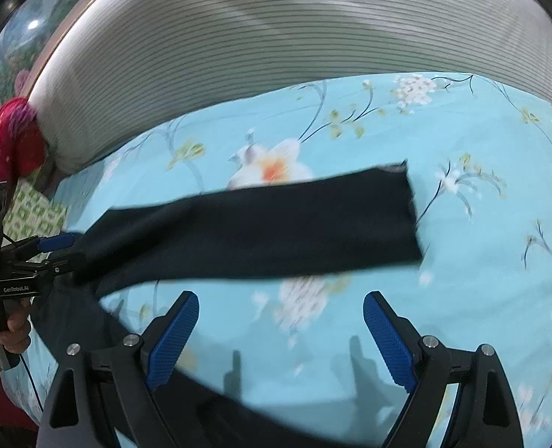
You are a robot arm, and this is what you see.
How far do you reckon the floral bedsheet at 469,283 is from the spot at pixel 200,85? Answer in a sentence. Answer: The distance is about 48.2 centimetres.
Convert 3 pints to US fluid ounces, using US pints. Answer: 48 fluid ounces
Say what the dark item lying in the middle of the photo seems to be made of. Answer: Soft fabric
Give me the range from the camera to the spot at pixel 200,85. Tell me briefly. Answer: Maybe 34.9 centimetres.
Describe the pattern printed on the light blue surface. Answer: Flowers and thin branches
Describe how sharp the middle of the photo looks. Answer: Somewhat blurred, as if by motion
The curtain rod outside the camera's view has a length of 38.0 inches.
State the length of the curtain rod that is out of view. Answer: The curtain rod is 38.0 inches long.
